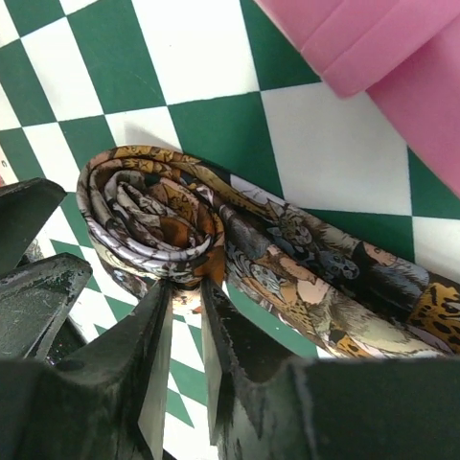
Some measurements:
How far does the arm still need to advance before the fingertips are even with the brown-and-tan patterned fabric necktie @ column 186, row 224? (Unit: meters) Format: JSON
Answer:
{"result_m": 0.01}
